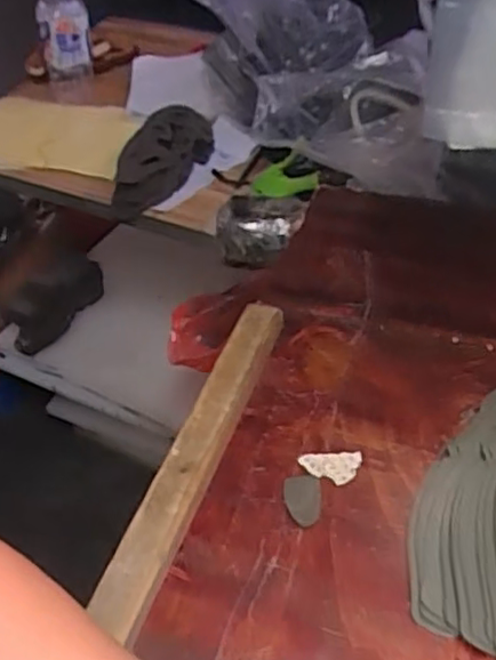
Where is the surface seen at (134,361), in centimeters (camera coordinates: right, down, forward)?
(-23.5, 6.5, 144.0)

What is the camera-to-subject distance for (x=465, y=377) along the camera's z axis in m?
0.577

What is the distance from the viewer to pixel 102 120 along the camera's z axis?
1229mm

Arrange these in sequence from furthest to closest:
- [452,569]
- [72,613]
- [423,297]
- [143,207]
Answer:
[143,207]
[423,297]
[452,569]
[72,613]

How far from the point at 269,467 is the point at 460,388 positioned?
0.167 metres

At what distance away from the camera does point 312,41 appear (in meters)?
1.151

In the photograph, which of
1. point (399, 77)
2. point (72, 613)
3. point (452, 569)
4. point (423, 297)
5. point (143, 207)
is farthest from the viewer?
point (143, 207)

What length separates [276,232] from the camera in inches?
30.26

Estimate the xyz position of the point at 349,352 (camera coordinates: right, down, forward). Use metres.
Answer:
(0.085, 0.019, 0.609)

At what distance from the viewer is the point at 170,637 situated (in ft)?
1.452

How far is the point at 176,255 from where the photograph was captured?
1471mm

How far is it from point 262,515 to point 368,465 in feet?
0.296

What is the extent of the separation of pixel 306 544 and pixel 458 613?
104 millimetres

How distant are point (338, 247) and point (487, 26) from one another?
28.4cm

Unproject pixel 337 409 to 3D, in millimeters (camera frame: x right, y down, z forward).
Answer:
(70, 63, 564)

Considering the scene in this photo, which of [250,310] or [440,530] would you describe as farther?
[250,310]

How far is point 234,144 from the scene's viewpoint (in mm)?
1202

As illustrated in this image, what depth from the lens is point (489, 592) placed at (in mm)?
435

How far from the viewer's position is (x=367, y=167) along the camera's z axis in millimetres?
905

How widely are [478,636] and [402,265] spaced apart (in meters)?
0.344

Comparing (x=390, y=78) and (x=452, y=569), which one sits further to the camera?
(x=390, y=78)

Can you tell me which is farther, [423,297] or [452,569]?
[423,297]

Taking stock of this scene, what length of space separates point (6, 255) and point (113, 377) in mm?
384
